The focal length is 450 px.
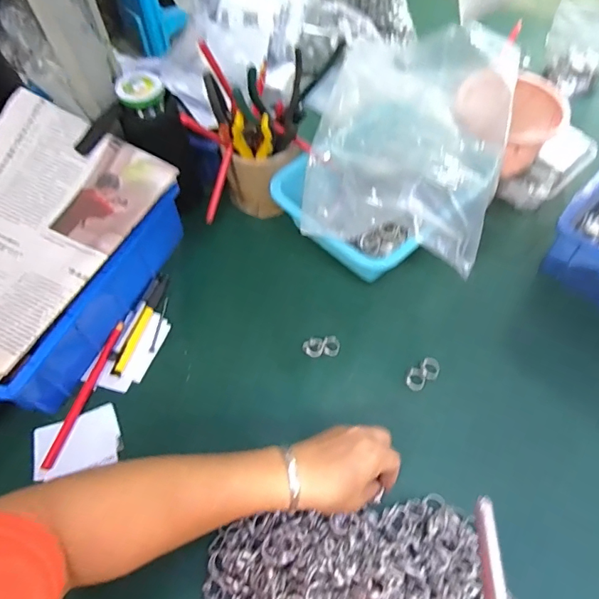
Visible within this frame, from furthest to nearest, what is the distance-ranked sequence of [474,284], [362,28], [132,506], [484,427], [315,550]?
[362,28] > [474,284] > [484,427] > [315,550] > [132,506]

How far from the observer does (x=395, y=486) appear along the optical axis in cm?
43.2

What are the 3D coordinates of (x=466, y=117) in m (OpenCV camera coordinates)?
(0.219, -0.236, 0.582)

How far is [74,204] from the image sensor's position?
1.628ft

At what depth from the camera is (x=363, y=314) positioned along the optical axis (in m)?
0.534

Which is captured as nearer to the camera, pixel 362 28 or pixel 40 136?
pixel 40 136

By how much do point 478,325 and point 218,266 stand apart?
13.03 inches

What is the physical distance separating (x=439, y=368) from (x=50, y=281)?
0.409 m

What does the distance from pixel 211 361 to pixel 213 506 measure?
0.647ft

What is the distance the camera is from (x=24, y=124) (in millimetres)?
513

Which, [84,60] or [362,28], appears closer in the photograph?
[84,60]

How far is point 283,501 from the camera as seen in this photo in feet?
1.142

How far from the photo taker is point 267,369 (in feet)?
1.655

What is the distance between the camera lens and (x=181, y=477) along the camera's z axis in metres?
0.339

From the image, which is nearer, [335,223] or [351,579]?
[351,579]

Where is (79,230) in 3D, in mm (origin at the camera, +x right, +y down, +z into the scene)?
(-222, -69, 478)

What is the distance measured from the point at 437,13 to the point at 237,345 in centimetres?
95.7

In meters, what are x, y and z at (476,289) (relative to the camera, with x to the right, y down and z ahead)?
(0.221, -0.011, 0.543)

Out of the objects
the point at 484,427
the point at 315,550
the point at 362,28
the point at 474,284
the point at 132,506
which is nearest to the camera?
the point at 132,506

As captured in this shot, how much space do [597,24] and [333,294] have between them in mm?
604

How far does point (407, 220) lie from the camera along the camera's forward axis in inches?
19.88

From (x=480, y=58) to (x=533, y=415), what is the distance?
433 millimetres

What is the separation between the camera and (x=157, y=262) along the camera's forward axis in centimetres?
57.3
